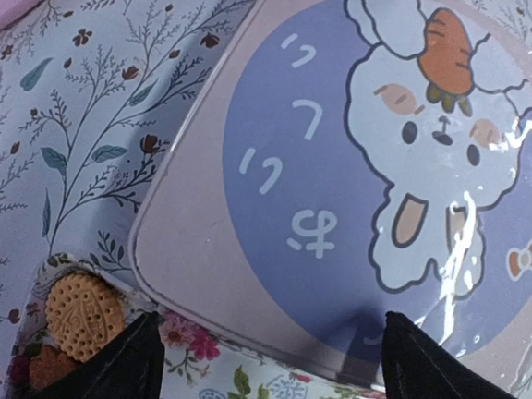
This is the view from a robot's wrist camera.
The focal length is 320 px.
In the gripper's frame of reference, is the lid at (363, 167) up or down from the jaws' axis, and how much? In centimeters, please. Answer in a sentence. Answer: It's 4.3 cm up.
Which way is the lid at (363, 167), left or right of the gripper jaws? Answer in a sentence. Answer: It's right for the lid at (363, 167).
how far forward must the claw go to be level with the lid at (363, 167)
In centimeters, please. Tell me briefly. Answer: 3.4 cm along the approach axis.
